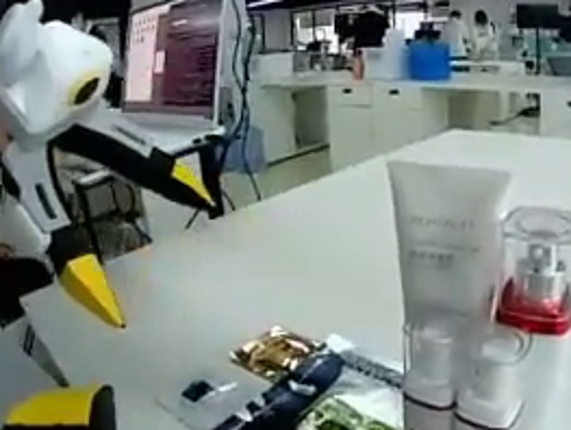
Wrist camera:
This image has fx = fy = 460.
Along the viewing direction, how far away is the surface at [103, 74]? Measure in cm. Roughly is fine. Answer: Approx. 27 cm
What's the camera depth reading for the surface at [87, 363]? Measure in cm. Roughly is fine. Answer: Approx. 39 cm
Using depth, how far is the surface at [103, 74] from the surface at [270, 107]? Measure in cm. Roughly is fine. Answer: Approx. 370 cm
